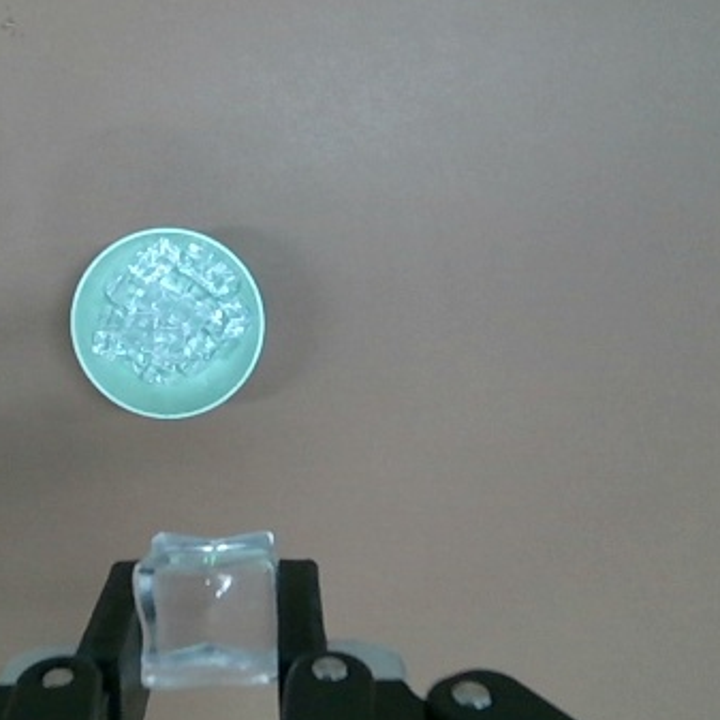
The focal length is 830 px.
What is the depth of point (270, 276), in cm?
62.2
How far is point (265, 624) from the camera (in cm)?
14.3
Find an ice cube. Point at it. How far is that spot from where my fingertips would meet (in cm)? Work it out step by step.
Where the fingertips would meet: pixel (213, 605), depth ≈ 16.4 cm
Ice cube: pixel (208, 607), depth ≈ 14.4 cm
Forward = object depth − fingertip depth = 14.4 − 16.4 = -2.0 cm
Right of the fingertips ≈ 0.0 cm
Down from the fingertips ≈ -0.7 cm
Distance = √(forward² + right² + down²) = √((-2.0)² + 0.0² + (-0.7)²) = 2.1 cm
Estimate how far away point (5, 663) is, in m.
0.660
